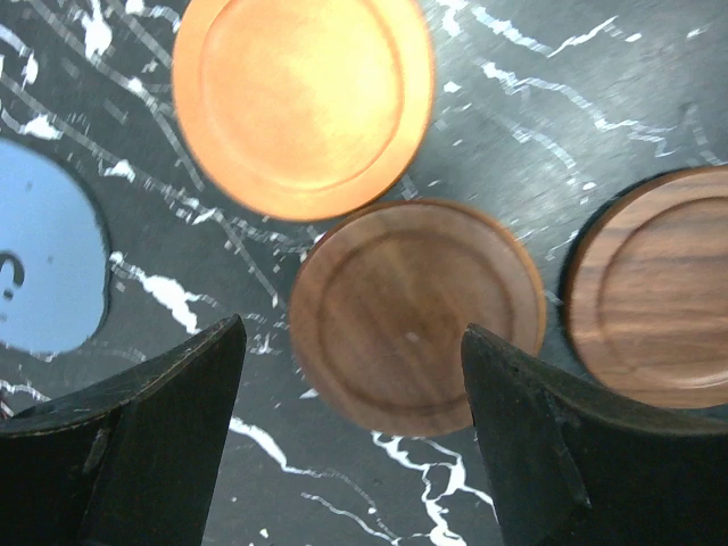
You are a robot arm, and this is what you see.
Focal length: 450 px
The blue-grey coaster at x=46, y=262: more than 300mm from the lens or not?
no
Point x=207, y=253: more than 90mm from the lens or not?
yes
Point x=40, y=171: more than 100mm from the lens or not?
yes
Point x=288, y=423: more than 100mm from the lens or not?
yes
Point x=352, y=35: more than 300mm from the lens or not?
no
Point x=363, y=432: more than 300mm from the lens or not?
no
